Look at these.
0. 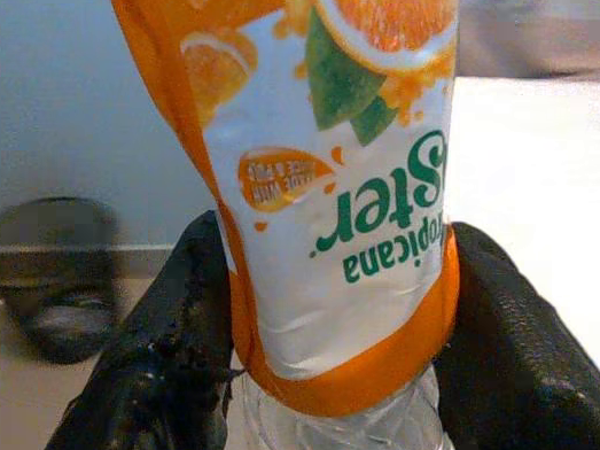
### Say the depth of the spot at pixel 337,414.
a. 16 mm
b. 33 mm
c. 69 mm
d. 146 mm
c.

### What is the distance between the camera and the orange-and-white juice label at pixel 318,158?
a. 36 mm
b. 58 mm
b.

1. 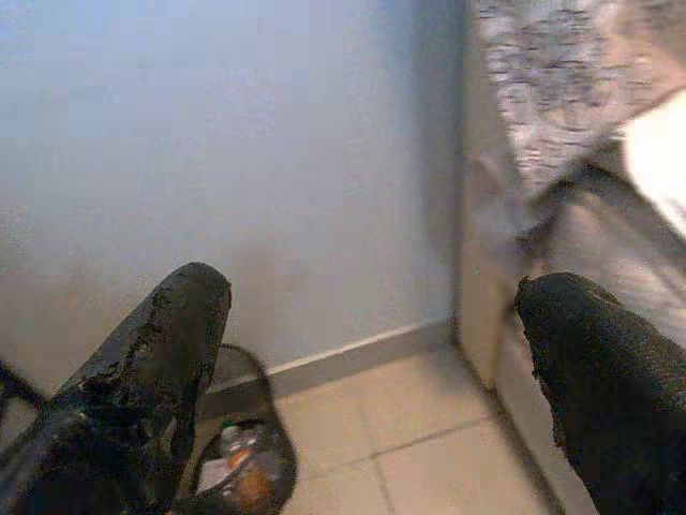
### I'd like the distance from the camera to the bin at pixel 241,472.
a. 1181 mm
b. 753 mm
b.

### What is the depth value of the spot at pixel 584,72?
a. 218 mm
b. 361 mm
b.

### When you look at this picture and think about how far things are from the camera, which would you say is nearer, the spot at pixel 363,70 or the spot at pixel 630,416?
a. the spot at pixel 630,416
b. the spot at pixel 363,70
a.

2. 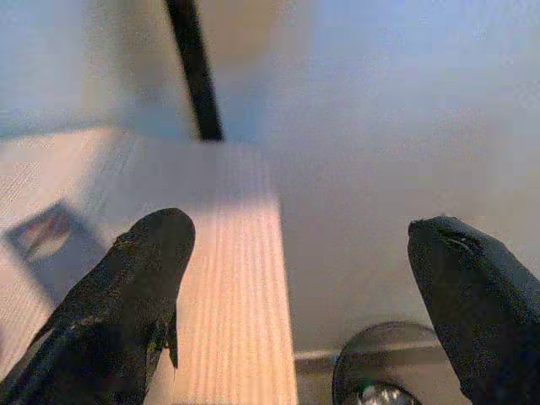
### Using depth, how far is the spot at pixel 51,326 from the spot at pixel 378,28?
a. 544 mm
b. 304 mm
b.

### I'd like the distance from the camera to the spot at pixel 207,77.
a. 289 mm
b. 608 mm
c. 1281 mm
a.

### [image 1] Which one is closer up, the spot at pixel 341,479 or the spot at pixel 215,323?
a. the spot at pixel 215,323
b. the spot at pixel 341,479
a.

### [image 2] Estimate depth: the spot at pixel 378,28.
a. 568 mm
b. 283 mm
b.

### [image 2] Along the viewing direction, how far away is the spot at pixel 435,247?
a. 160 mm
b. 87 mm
b.

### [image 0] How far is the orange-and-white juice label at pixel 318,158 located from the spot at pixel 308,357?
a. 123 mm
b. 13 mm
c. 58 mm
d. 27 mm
d.

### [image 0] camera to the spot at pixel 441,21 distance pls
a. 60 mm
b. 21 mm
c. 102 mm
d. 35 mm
a.

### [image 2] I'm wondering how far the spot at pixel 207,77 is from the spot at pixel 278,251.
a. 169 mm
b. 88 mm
a.

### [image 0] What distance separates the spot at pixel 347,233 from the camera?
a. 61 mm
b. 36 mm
a.

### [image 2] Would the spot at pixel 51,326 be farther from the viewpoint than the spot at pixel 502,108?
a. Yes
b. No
b.

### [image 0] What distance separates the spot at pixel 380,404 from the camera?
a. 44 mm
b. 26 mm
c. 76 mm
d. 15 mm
c.

